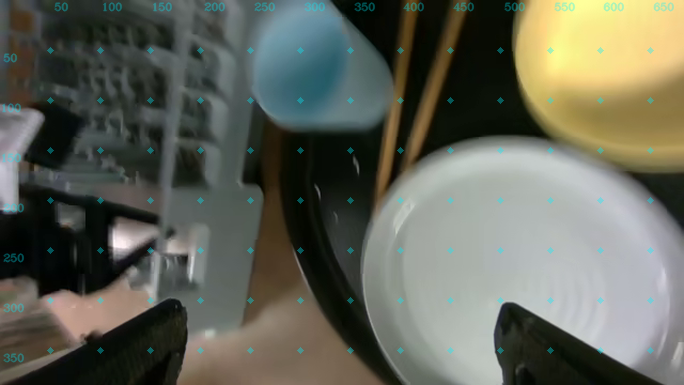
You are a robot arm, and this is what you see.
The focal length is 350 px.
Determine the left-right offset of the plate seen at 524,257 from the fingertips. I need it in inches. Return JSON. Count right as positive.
{"right_in": 4.6}
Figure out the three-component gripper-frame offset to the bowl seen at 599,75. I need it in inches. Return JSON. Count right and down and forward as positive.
{"right_in": 5.7, "down_in": -2.0, "forward_in": 5.2}
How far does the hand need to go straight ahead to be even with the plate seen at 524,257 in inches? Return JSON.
{"result_in": 4.4}
